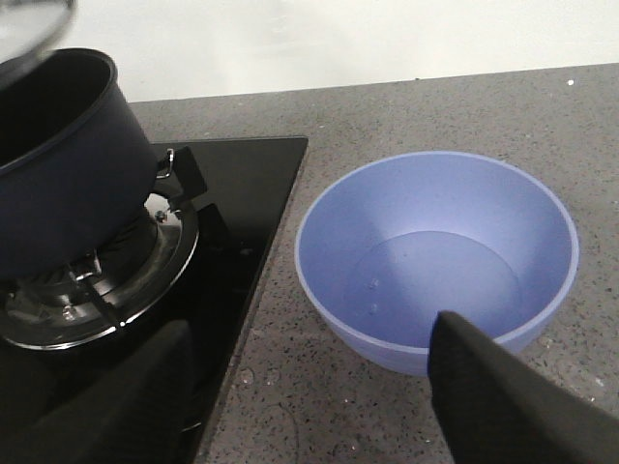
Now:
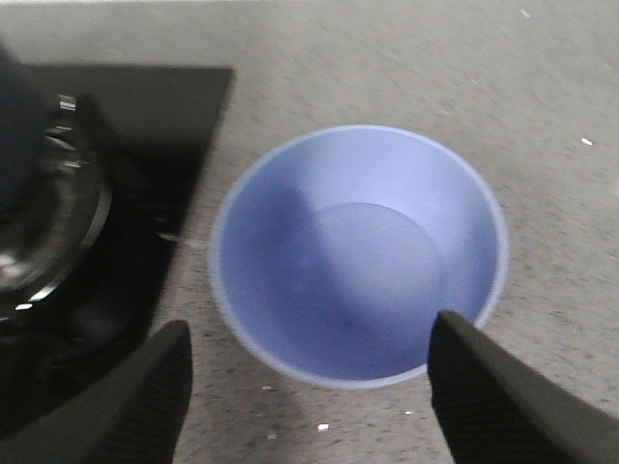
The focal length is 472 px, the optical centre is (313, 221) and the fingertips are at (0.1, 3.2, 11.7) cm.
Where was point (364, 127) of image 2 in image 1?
[428, 153]
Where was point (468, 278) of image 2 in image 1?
[542, 289]
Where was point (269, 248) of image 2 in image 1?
[344, 271]
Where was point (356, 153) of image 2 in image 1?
[423, 180]
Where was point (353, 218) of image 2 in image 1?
[423, 246]
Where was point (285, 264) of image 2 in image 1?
[360, 285]
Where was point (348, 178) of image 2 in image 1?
[416, 206]
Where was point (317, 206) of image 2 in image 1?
[387, 234]
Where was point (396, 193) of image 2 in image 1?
[464, 219]
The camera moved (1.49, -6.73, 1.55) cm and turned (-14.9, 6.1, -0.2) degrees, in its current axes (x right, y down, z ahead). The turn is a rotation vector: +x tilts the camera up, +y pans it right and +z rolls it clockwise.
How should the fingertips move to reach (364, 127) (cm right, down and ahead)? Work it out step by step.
Match in image 1: (428, 153)
Lens distortion: small
Corrected for the turn = (428, 153) rotated by (14.9, -6.1, 0.2) degrees = (383, 23)
Shift in y = 23 - 127 = -104 px
Pixels from centre = 23 - 221 = -198 px
Depth = (focal length * move down - pixels from centre * move ahead) / shift = (472 * (-6.73) - (-198) * 1.55) / (-104) = (-3176.56 - (-306.9)) / (-104) = -2869.66 / (-104) = 27.6 cm
Right of the camera = (x - centre x) * depth / focal length = (364 - 313) * 27.6 / 472 = 3.0 cm
Down from the camera = (y - centre y) * depth / focal length = (127 - 221) * 27.6 / 472 = -5.5 cm
From the fingertips = (right, down, depth) - fingertips = (3.0, -5.5, 27.6) - (0.1, 3.2, 11.7) = (2.9, -8.7, 15.9) cm
Would the fingertips close on that exact spot? no
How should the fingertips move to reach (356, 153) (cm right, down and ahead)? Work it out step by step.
Match in image 1: (423, 180)
Lens distortion: small
Corrected for the turn = (423, 180) rotated by (14.9, -6.1, 0.2) degrees = (376, 53)
Shift in y = 53 - 153 = -100 px
Pixels from centre = 53 - 221 = -168 px
Depth = (focal length * move down - pixels from centre * move ahead) / shift = (472 * (-6.73) - (-168) * 1.55) / (-100) = (-3176.56 - (-260.4)) / (-100) = -2916.16 / (-100) = 29.2 cm
Right of the camera = (x - centre x) * depth / focal length = (356 - 313) * 29.2 / 472 = 2.7 cm
Down from the camera = (y - centre y) * depth / focal length = (153 - 221) * 29.2 / 472 = -4.2 cm
From the fingertips = (right, down, depth) - fingertips = (2.7, -4.2, 29.2) - (0.1, 3.2, 11.7) = (2.6, -7.4, 17.5) cm
Would the fingertips close on that exact spot? no
